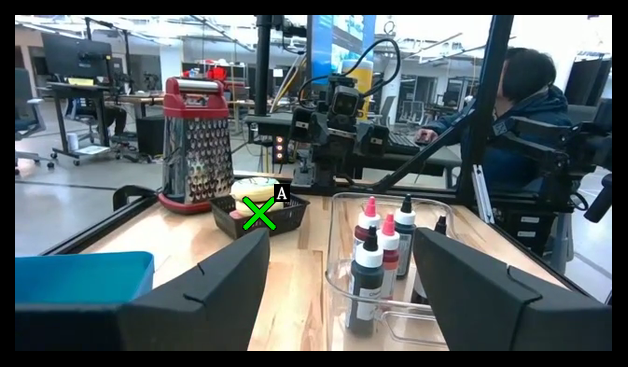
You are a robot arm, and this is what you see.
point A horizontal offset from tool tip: 10.5 centimeters to the left
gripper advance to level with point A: 35.9 centimeters
